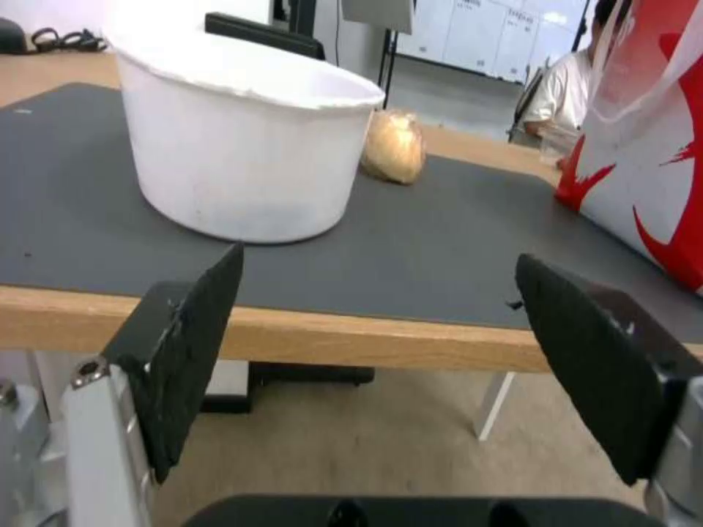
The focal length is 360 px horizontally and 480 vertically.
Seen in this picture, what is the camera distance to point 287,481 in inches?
40.09

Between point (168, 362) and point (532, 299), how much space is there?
11.2 centimetres

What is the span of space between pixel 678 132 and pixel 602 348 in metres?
0.426

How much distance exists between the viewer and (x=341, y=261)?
0.310 metres

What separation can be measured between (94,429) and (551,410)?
67.74 inches

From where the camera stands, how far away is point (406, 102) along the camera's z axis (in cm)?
312.7

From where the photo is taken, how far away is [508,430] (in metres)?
1.340

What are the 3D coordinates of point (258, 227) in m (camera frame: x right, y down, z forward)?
(-0.077, -0.024, 0.293)

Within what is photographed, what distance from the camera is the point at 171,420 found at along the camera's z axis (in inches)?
3.35

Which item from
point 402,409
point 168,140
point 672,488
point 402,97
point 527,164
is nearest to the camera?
point 672,488

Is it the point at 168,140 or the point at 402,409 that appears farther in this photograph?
the point at 402,409

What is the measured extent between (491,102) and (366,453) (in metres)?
2.930

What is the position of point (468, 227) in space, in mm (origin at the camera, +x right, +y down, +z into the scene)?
(139, -34, 422)

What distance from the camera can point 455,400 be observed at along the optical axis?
55.00 inches

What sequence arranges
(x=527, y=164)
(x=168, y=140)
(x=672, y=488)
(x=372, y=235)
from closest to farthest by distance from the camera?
(x=672, y=488), (x=168, y=140), (x=372, y=235), (x=527, y=164)

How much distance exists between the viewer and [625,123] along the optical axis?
440mm

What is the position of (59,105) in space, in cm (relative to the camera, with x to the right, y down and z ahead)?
(-36.1, -14.9, 43.3)

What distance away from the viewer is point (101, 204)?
0.293m

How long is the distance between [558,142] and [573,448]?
38.22 inches

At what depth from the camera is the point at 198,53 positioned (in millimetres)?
382

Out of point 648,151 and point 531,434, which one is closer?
point 648,151

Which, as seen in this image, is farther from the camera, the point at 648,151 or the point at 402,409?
the point at 402,409

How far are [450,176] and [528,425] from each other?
44.84 inches
